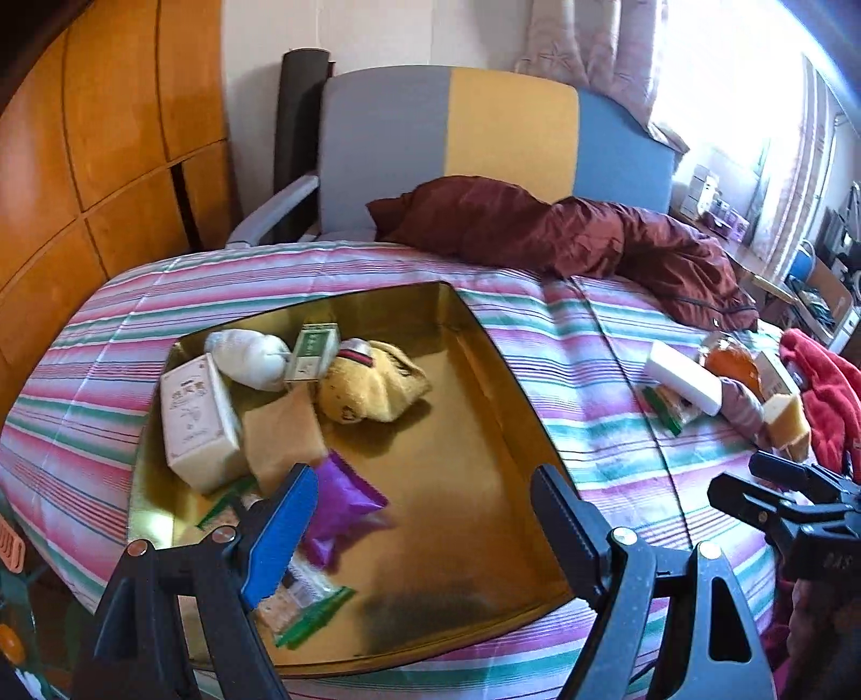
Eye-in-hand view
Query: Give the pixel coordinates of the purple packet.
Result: [344, 506]
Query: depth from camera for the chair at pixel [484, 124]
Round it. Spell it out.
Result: twenty-eight inches
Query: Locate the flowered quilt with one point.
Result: not found
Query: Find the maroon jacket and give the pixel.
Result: [592, 231]
